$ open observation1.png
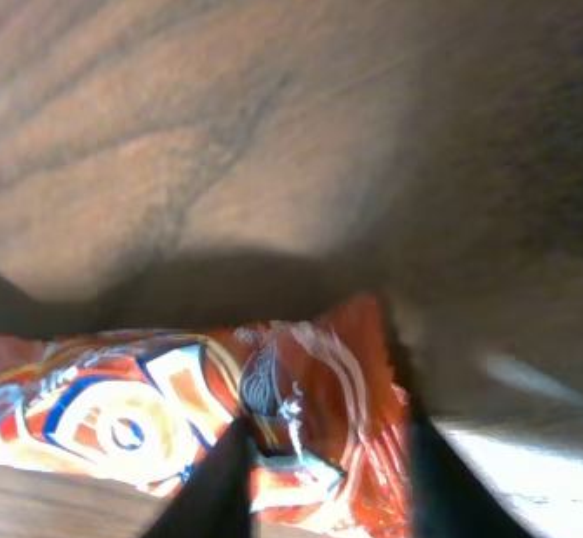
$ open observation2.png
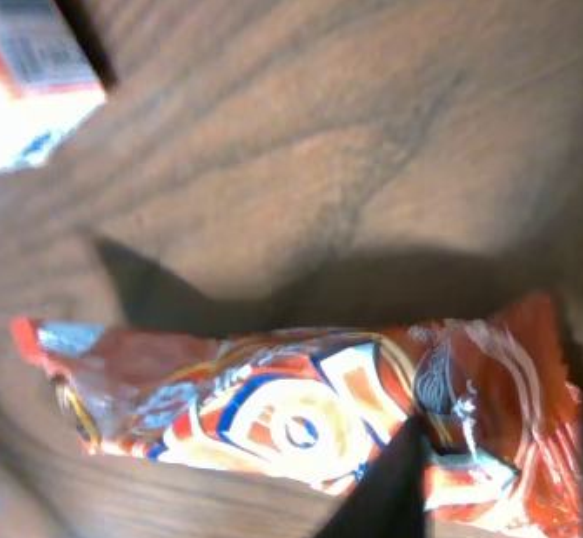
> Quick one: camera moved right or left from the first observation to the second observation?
left
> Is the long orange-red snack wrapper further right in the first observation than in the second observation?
no
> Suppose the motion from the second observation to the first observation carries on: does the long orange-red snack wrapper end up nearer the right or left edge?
left
